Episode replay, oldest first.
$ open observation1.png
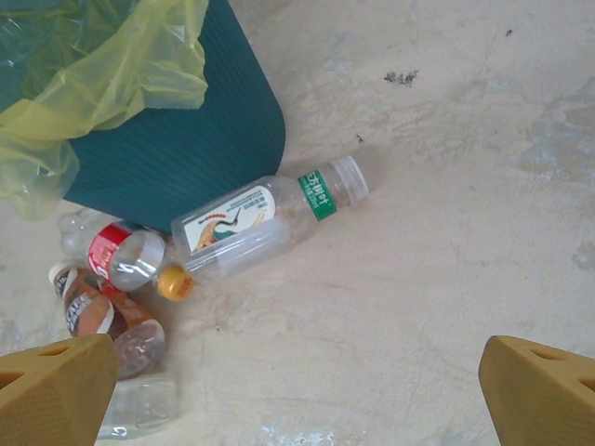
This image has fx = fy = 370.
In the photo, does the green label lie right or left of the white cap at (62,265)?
right
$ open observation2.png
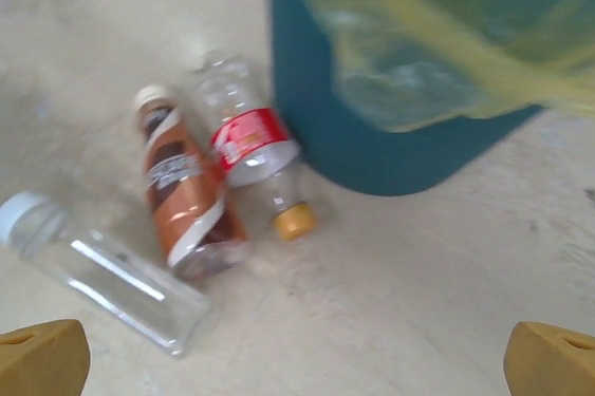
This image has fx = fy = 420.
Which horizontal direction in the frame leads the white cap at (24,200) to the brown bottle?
right
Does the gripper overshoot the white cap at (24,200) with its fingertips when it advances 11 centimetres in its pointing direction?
no
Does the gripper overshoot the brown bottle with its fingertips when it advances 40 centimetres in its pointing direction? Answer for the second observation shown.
yes
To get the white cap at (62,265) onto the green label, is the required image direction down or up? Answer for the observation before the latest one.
up
